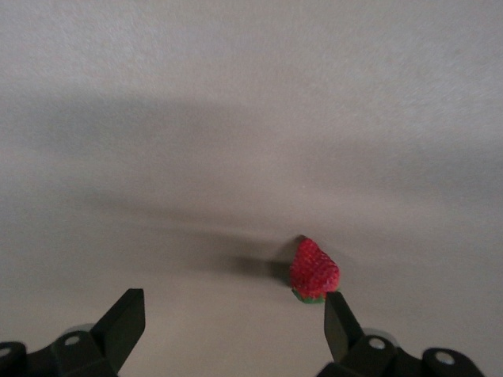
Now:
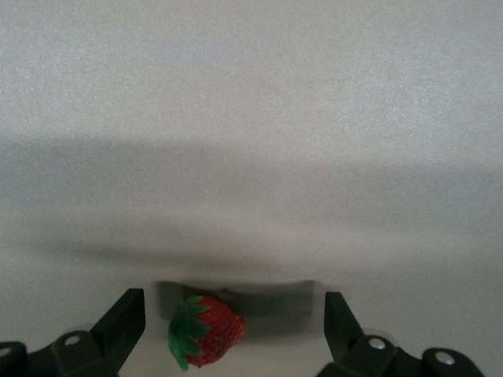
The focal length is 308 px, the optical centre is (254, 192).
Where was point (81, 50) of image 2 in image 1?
[218, 73]
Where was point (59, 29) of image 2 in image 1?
[203, 56]
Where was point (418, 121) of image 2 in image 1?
[482, 142]
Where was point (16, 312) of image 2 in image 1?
[151, 264]
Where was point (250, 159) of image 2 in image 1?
[341, 164]
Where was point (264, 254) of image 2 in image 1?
[342, 237]
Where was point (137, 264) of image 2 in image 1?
[243, 237]
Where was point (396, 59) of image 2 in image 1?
[471, 91]
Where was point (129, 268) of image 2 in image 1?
[237, 240]
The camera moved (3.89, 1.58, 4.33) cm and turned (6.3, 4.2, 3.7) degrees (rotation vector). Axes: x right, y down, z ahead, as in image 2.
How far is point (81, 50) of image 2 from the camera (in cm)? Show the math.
Same point in image 1: (218, 73)
Lens distortion: small
Without the rotation = (218, 73) rotated by (-6.3, -4.2, -3.7) degrees = (190, 112)
Disparity in x = 190 − 81 = 109 px
Pixels from centre = 190 − 254 = -64 px
Depth = (focal length × move right − pixels from centre × move ahead) ÷ disparity = (308 × 3.89 − (-64) × 4.33) ÷ 109 = (1198.12 − (-277.12)) ÷ 109 = 1475.24 ÷ 109 = 13.5 cm
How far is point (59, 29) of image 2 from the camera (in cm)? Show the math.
Same point in image 1: (203, 56)
Lens distortion: small
Without the rotation = (203, 56) rotated by (-6.3, -4.2, -3.7) degrees = (175, 97)
Disparity in x = 175 − 59 = 116 px
Pixels from centre = 175 − 254 = -79 px
Depth = (focal length × move right − pixels from centre × move ahead) ÷ disparity = (308 × 3.89 − (-79) × 4.33) ÷ 116 = (1198.12 − (-342.07)) ÷ 116 = 1540.19 ÷ 116 = 13.3 cm
